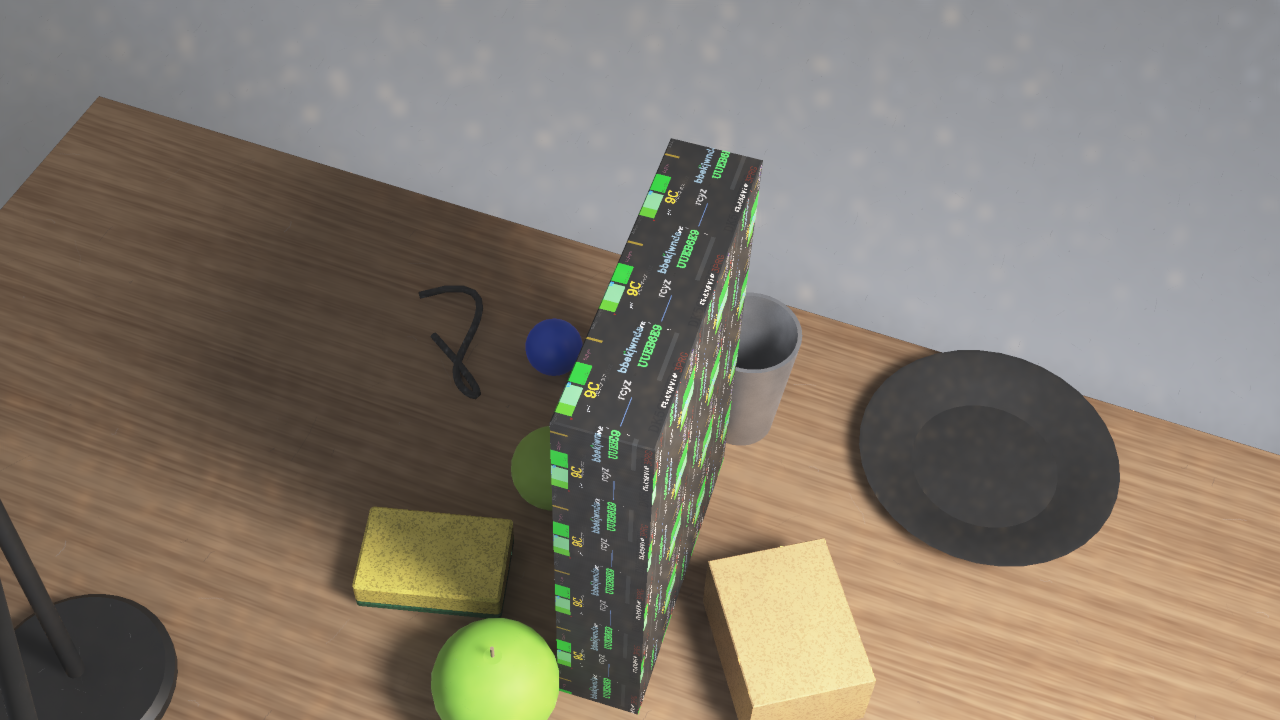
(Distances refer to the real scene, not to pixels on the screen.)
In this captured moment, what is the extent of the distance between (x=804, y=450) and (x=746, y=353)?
0.08m

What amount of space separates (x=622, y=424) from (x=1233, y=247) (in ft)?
5.11

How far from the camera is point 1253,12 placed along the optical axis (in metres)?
2.36

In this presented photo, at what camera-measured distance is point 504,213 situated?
2064 mm

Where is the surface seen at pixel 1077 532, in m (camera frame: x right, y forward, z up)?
(0.304, 1.059, -0.120)

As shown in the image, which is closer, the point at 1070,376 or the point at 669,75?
the point at 1070,376

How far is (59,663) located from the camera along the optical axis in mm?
976

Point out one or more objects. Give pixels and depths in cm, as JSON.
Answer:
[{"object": "plate", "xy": [989, 458], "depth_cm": 110.9}, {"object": "sponge", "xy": [434, 562], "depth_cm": 101.9}]

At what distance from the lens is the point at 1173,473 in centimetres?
111.1

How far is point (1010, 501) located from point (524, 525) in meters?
0.35

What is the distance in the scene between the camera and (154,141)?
1285 mm

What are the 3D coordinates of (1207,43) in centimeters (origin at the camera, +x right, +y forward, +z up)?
(86.4, 231.6, 48.2)

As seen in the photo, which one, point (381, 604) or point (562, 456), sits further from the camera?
point (381, 604)

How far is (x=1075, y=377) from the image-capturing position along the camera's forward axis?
1923 millimetres

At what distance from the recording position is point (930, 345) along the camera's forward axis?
6.388ft

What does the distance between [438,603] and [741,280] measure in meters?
0.30

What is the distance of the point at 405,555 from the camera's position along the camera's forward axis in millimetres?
1021

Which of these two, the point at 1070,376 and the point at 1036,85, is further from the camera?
the point at 1036,85
